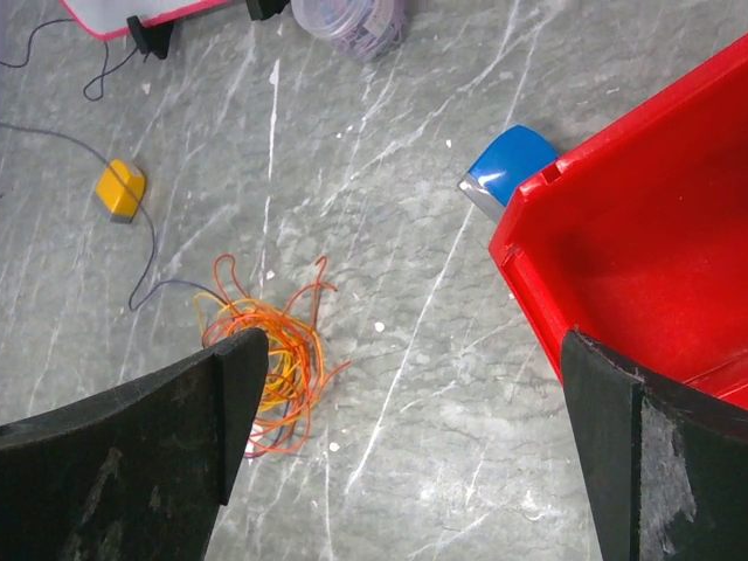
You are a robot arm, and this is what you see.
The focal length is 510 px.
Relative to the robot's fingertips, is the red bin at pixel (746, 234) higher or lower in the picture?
Higher
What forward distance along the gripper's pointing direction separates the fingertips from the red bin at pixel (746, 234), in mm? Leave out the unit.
94
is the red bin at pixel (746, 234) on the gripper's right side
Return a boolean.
True
